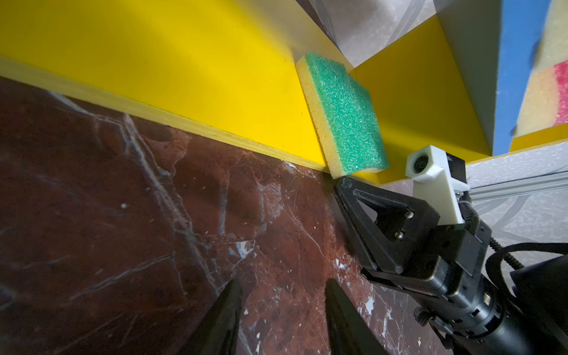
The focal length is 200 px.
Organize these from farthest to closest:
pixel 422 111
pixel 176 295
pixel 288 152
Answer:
1. pixel 422 111
2. pixel 288 152
3. pixel 176 295

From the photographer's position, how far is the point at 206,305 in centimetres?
10.1

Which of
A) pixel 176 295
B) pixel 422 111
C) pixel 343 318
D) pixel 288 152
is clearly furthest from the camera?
pixel 422 111

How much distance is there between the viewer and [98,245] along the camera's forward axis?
3.12 inches

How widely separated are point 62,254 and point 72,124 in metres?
0.049

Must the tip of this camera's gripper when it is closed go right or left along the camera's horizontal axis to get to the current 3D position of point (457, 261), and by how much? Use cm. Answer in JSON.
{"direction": "right", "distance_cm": 12.0}

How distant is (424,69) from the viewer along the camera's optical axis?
27.2cm

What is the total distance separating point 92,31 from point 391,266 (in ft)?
0.718

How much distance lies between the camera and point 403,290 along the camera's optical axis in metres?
0.167

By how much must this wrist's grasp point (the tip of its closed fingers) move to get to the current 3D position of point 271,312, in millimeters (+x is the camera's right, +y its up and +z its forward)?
(-6, -30, 33)

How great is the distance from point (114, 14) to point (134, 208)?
0.087 metres

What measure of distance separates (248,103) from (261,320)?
133 millimetres

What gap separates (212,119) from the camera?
11.8 cm

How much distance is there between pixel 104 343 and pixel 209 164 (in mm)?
84

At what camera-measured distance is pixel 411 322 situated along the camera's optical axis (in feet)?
0.935

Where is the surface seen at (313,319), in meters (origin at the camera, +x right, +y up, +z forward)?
(0.024, -0.102, 0.151)

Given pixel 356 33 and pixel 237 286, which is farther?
pixel 356 33

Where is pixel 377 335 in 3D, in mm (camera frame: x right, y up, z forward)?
(100, -157, 210)

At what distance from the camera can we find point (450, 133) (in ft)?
0.804

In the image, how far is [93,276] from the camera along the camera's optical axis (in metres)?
0.076

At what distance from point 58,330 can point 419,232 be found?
21.1cm

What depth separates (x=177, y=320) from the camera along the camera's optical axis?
0.091 meters

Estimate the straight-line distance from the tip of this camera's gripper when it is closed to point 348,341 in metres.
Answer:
0.037

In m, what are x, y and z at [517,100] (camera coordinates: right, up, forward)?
(0.132, 0.040, 0.112)

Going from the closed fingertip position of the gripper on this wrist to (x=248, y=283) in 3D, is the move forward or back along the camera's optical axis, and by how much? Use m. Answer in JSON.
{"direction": "forward", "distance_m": 0.027}

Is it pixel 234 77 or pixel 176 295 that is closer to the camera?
pixel 176 295
